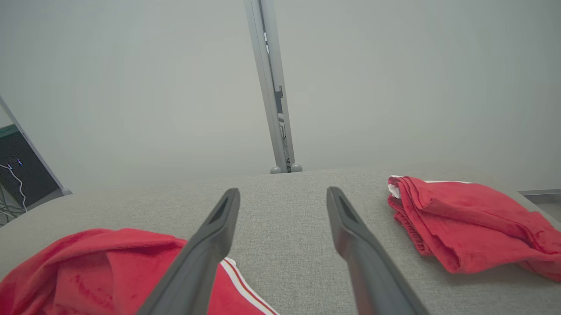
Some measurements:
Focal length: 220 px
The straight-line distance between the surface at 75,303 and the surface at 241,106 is 59.4cm.
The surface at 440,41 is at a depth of 53.9cm.
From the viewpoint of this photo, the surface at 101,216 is 40.6cm away.
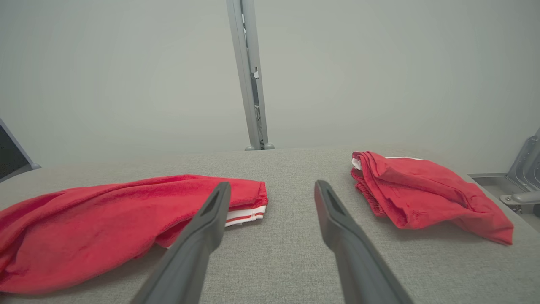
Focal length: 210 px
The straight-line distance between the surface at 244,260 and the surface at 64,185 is 43.3cm.
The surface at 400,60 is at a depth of 60.7cm.
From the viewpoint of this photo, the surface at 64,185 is 40.9cm away.
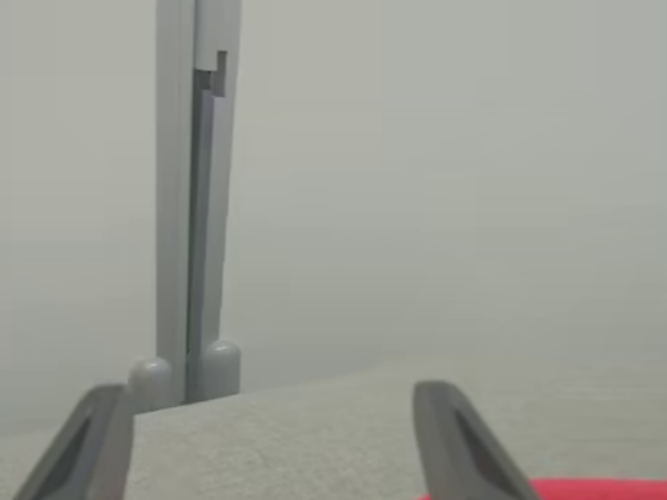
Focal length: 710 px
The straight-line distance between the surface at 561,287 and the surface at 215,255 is 46.7cm.
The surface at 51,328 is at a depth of 57.6cm.
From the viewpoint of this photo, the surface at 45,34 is 50.7cm away.
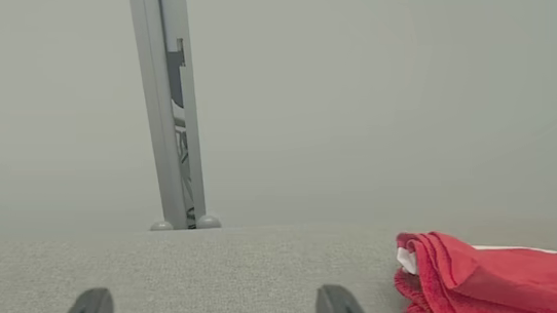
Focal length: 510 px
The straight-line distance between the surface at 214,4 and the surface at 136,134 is 20.5cm.
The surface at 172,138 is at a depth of 75.0cm.
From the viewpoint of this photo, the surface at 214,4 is 70.0cm away.
